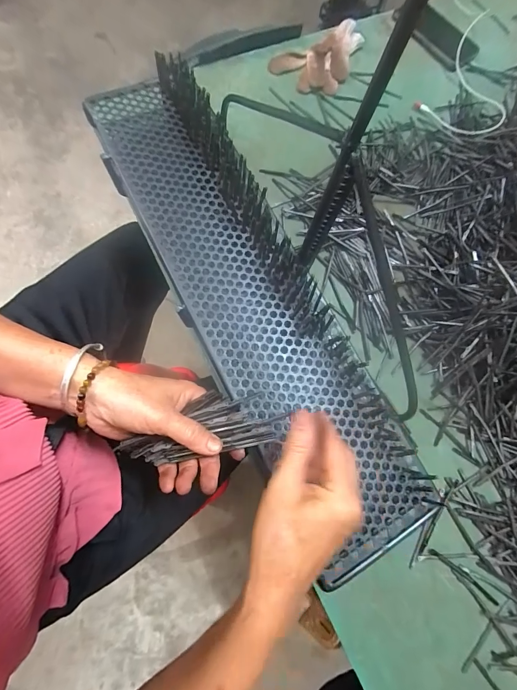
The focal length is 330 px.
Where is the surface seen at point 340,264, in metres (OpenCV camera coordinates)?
(0.120, -0.116, 0.458)

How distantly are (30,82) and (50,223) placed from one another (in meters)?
0.631

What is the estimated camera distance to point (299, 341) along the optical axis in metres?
0.348

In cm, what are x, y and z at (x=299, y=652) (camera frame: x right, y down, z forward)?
(11.2, 82.0, 88.7)

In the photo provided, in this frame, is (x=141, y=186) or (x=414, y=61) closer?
(x=141, y=186)

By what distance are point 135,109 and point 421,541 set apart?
63.3cm

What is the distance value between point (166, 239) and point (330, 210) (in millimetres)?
190

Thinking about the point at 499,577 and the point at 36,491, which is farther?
the point at 499,577

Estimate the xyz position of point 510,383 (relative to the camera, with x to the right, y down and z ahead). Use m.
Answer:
(0.316, 0.048, 0.391)

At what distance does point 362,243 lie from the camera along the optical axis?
0.470 m

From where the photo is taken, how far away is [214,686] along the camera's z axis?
21.1 cm

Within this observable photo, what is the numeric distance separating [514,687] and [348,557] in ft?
0.889

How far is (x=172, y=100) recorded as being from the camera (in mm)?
409

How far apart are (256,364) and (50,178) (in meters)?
1.300

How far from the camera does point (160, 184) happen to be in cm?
38.5

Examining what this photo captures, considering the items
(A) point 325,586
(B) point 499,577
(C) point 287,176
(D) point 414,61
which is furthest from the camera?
(D) point 414,61

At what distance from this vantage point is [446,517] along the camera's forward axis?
388 mm

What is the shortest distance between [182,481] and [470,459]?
35.7cm

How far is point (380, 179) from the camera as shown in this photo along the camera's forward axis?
48.8 centimetres

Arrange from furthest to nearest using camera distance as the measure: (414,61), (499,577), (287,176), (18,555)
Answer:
(414,61)
(287,176)
(499,577)
(18,555)

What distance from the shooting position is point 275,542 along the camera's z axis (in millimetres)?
222

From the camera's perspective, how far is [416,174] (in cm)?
49.8
